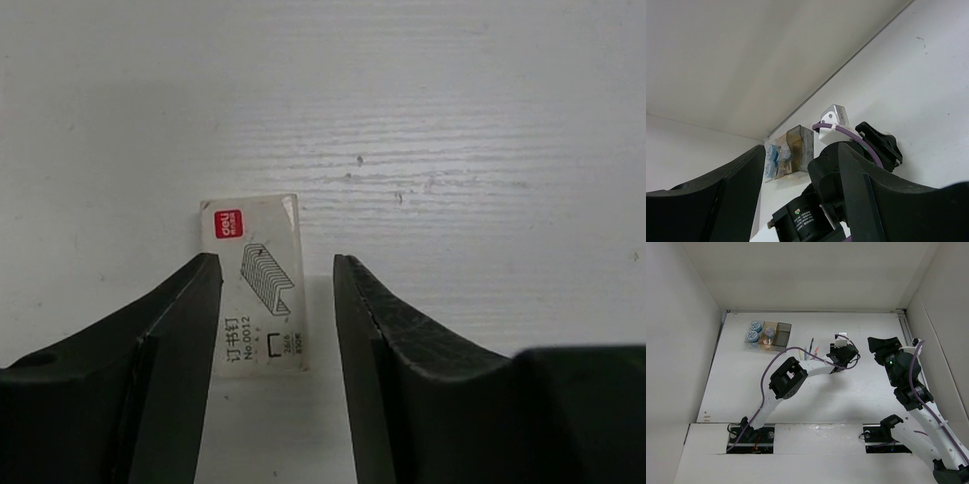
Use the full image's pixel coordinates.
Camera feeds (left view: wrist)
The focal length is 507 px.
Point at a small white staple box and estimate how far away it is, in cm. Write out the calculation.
Pixel: (249, 225)
Opposite edges: (247, 196), (262, 375)
Size in pixels = sqrt((262 - 247)^2 + (375 - 196)^2) = 180 px
Actual size ≈ 5.7 cm
Distance = focal length * actual size / size in pixels = 507 * 5.7 / 180 = 16.1 cm
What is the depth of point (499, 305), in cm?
16.8
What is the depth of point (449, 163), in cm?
17.4
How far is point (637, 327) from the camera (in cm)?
16.9
